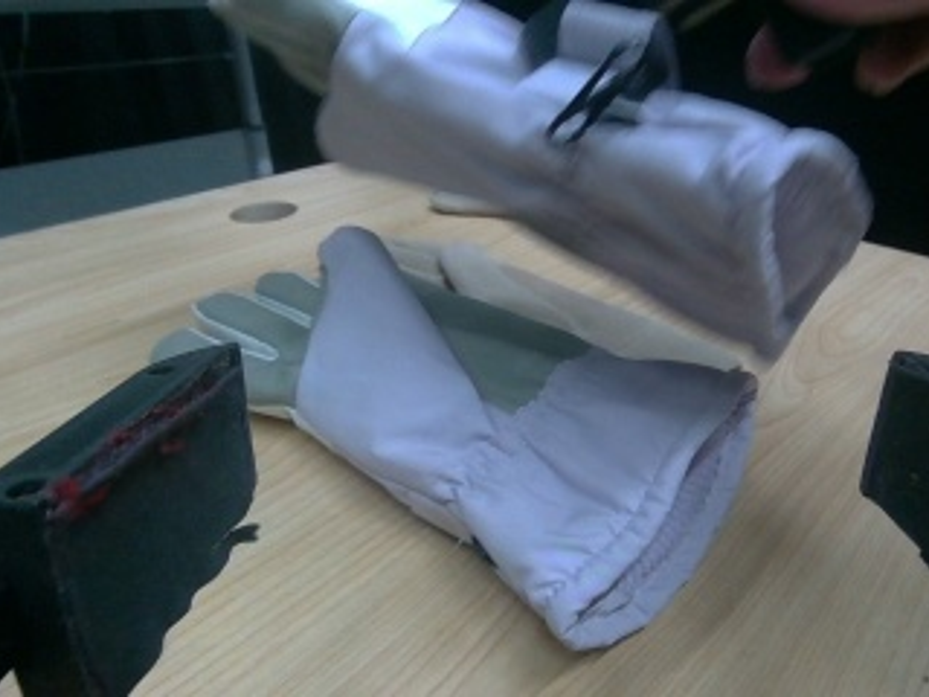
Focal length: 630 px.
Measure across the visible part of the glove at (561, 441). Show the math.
Actual size ≈ 17.5 cm
Endpoints: (323, 272), (707, 545)
Size in pixels = √((707 − 323)² + (545 − 272)²) = 471 px
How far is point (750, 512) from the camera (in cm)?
21.3
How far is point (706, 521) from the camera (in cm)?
20.1
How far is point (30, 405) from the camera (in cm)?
26.8
